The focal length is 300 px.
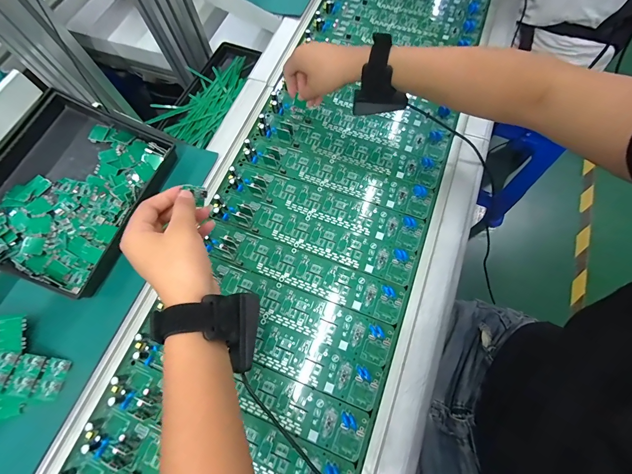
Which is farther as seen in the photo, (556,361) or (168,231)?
(556,361)

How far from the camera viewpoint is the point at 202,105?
606mm

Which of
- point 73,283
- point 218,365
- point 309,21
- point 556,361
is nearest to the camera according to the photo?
point 218,365

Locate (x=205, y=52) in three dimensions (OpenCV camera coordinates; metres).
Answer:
(-0.247, -0.412, 0.665)

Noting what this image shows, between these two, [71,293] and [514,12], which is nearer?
[71,293]

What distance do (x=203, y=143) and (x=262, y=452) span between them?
1.672 ft

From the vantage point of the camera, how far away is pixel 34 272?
359 mm

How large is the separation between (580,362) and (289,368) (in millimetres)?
310

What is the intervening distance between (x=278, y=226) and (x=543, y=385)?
14.18 inches

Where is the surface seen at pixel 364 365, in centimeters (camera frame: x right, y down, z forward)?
(5.7, 14.8, 34.5)

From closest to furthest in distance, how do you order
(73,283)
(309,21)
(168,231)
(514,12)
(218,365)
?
1. (218,365)
2. (168,231)
3. (73,283)
4. (309,21)
5. (514,12)

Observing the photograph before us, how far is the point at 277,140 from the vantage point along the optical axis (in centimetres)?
46.5

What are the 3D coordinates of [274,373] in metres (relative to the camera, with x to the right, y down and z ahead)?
(-0.048, 0.159, 0.348)

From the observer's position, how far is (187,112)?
608 millimetres

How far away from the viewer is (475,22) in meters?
0.550

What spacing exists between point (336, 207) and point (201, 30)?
528 mm

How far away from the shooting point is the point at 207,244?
40.1cm

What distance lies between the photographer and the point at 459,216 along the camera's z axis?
399 mm

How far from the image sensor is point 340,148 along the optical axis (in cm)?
45.4

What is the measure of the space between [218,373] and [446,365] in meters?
0.384

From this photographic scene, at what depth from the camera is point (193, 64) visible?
0.704 m

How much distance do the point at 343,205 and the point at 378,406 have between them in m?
0.250

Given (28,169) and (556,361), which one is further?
(28,169)
